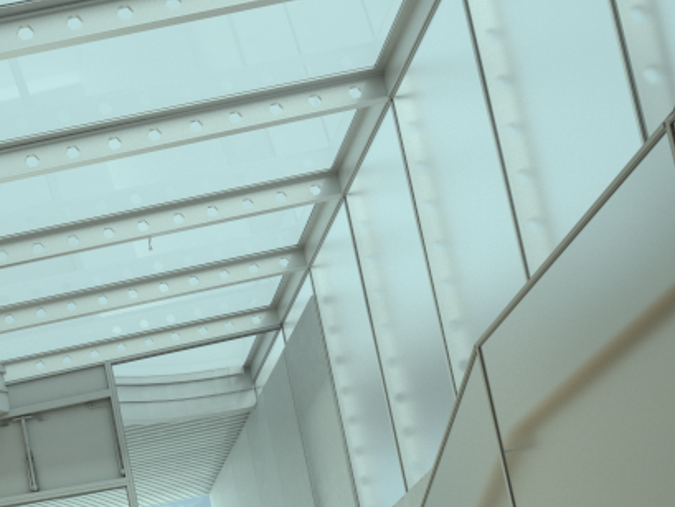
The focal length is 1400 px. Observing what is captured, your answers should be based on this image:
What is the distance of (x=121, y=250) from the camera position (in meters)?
12.8

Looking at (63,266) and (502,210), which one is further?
(63,266)

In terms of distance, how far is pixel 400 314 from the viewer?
37.0 feet

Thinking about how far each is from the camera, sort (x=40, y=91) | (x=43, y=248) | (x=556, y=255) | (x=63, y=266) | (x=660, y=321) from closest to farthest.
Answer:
(x=660, y=321) → (x=556, y=255) → (x=40, y=91) → (x=43, y=248) → (x=63, y=266)

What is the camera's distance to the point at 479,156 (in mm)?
9280

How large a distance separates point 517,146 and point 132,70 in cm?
271

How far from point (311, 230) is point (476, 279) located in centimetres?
434

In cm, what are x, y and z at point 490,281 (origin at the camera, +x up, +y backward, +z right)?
(-20, -928, 96)

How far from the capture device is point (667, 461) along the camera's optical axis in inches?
142

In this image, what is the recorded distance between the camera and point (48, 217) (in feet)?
38.1

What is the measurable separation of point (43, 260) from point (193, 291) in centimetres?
220

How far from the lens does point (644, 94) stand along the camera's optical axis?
7116 mm

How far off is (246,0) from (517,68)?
1.67 meters

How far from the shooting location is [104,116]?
1029 centimetres

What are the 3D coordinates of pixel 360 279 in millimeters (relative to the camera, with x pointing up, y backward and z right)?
(-241, -12246, 190)

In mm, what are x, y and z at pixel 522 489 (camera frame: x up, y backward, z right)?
(-755, -4587, 603)

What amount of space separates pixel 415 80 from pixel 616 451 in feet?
22.0

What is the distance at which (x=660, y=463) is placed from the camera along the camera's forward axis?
364 cm

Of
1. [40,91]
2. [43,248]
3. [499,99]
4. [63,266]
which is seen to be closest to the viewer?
[499,99]

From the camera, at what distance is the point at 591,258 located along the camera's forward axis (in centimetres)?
395

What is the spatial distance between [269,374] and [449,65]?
6.36 m

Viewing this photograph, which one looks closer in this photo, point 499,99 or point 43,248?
point 499,99

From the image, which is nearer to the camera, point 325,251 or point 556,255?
point 556,255
